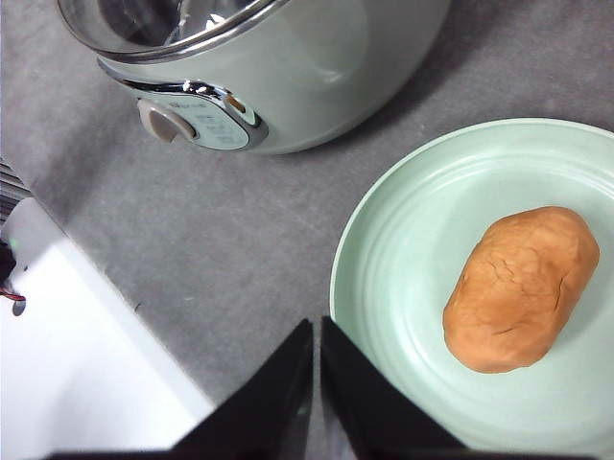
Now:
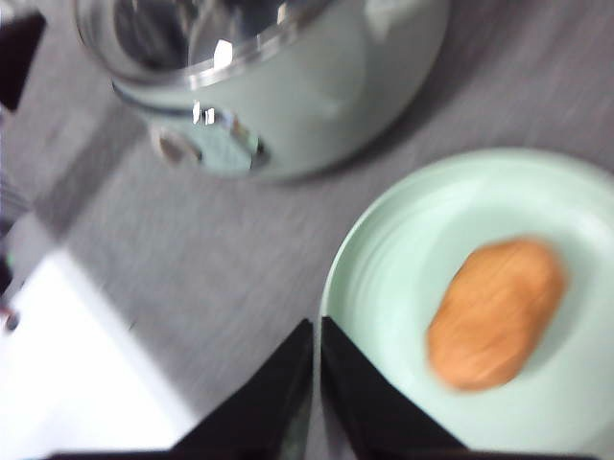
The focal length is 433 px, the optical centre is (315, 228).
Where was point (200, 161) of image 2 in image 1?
[194, 137]
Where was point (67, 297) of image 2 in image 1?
[71, 282]
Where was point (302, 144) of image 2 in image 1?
[303, 114]
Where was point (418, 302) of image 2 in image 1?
[432, 279]
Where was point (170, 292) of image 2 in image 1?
[174, 275]
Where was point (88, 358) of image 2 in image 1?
[95, 343]
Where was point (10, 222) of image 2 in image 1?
[11, 205]
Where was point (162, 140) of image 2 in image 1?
[152, 116]
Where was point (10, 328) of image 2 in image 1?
[15, 314]
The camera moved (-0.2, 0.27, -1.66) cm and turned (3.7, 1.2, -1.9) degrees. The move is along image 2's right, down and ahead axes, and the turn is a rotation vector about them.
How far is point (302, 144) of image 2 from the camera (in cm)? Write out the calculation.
Match in image 1: (303, 114)
Lens distortion: small
Without the rotation = (303, 114) rotated by (-3.7, -1.2, 1.9) degrees = (297, 143)
Disparity in x = 297 - 302 = -5 px, too small to triangulate
Estimated depth: about 28.8 cm
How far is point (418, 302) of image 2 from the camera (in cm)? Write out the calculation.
Match in image 1: (432, 279)
Lens distortion: small
Without the rotation = (432, 279) rotated by (-3.7, -1.2, 1.9) degrees = (421, 311)
Disparity in y = 311 - 302 = 9 px, too small to triangulate
Estimated depth: about 28.7 cm
